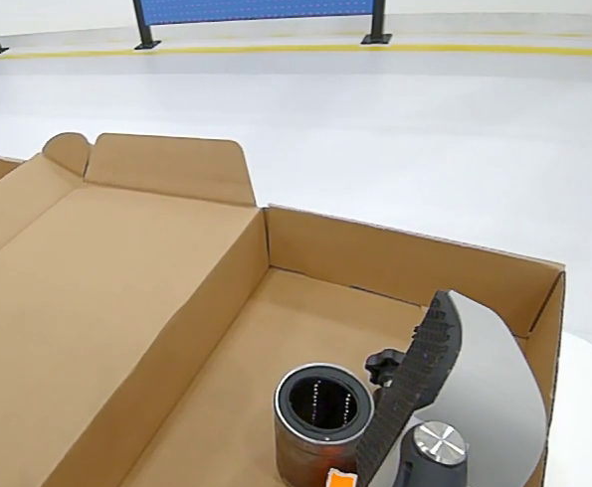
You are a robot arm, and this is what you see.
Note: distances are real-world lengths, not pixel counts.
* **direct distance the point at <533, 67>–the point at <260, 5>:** 1.4 m
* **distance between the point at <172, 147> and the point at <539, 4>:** 2.6 m
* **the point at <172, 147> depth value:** 0.4 m
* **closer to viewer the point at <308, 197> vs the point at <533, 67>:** The point at <308, 197>
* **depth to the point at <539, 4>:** 2.5 m
